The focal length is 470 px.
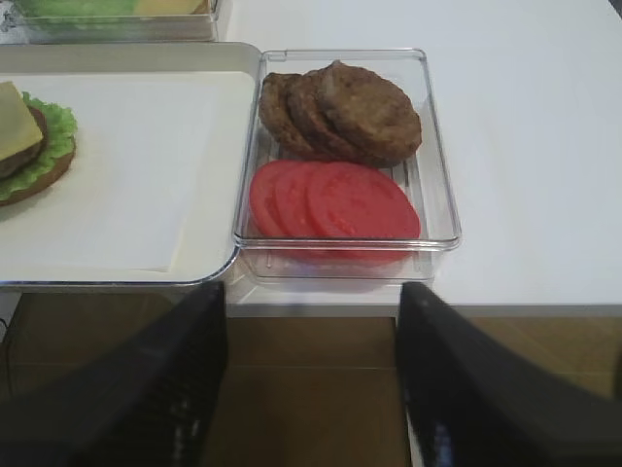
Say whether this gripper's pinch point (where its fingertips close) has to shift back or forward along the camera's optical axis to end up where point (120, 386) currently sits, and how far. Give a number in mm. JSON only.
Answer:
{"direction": "back", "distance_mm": 53}

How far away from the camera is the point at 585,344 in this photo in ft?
3.470

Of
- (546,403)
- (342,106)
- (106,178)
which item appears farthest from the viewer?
(106,178)

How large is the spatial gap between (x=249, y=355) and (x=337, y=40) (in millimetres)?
872

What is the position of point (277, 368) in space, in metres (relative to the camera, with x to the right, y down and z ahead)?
(-0.087, 0.358, 1.141)

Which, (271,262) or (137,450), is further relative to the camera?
(271,262)

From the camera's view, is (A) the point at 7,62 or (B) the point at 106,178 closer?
(B) the point at 106,178

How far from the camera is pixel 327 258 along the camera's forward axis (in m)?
0.292

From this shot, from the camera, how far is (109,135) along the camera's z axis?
1.306ft

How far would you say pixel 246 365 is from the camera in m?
1.149

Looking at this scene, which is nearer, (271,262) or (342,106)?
(271,262)

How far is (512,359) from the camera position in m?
0.081

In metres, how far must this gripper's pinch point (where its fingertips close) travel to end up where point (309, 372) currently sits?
1.066

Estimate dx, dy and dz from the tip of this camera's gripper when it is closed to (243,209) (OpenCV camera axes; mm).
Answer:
(-45, -31, 181)

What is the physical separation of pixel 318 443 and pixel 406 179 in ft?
2.812

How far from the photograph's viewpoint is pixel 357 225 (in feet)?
1.006

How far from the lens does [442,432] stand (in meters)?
0.086

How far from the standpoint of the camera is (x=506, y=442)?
0.191ft

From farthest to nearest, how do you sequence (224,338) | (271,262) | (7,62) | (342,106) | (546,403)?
(7,62) → (342,106) → (271,262) → (224,338) → (546,403)

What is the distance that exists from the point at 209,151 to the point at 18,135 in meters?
0.131

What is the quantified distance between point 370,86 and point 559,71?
0.202m

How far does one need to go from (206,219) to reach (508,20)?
1.264 feet

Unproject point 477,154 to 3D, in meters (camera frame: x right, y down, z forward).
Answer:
(0.132, -0.052, 0.383)

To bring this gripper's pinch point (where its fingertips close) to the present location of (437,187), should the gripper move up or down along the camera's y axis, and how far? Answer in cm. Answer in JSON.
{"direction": "up", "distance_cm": 4.7}

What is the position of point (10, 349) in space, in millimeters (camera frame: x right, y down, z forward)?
(-715, 308, 1127)

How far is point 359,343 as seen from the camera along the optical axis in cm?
116.7

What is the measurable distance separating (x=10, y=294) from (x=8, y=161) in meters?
1.075
